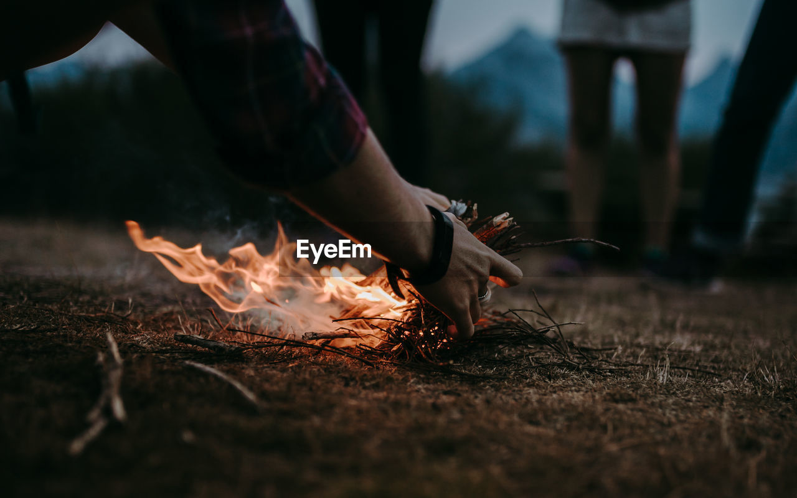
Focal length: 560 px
more remote of the black wristwatch at x=436, y=258 and the bundle of sticks at x=433, y=324 - the bundle of sticks
the black wristwatch at x=436, y=258 end-to-end length - 6cm
